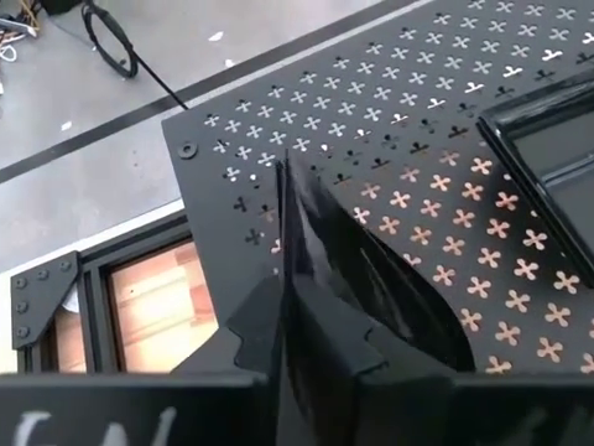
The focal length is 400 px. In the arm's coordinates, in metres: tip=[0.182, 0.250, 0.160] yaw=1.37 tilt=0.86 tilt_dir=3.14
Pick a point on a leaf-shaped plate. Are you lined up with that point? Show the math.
Leaf-shaped plate: at (373, 285)
Where the gripper would land if lowered vertically: (304, 327)
Gap right in the image ≈ 0.023 m
Gap up in the image ≈ 0.007 m
Image right, in the arm's axes = (cos(yaw), sin(yaw)) = (cos(1.37), sin(1.37)) = (0.199, 0.980)
Image up, in the arm's axes = (-sin(yaw), cos(yaw)) = (-0.980, 0.199)
Move = gap right × image right + gap up × image up = 0.023 × (0.199, 0.980) + 0.007 × (-0.980, 0.199) = (-0.002, 0.024) m
New position = tip + move = (0.182, 0.250) + (-0.002, 0.024) = (0.180, 0.274) m
Length of the move = √((-0.002)² + 0.024²) = 0.024 m
Lined up (within 0.02 m)? 0.024 ≥ 0.02, so no
